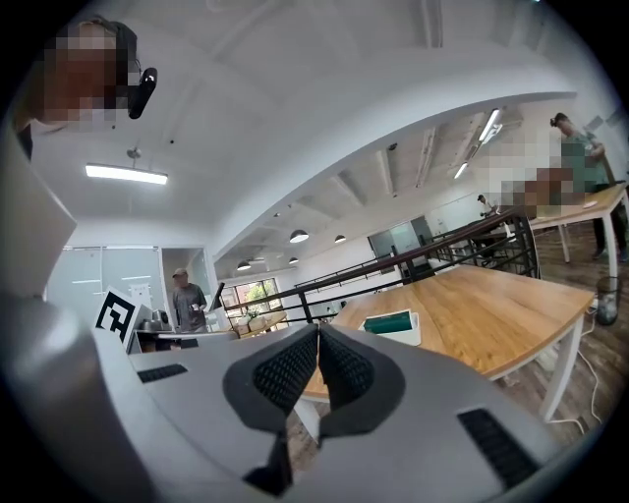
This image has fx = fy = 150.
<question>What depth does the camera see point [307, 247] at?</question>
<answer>About 765 cm</answer>
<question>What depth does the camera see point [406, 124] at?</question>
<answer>About 111 cm</answer>
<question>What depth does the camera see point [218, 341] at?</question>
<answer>About 14 cm</answer>
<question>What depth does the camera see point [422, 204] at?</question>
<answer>About 530 cm</answer>
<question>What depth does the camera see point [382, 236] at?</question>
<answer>About 670 cm</answer>
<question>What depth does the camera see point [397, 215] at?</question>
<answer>About 589 cm</answer>
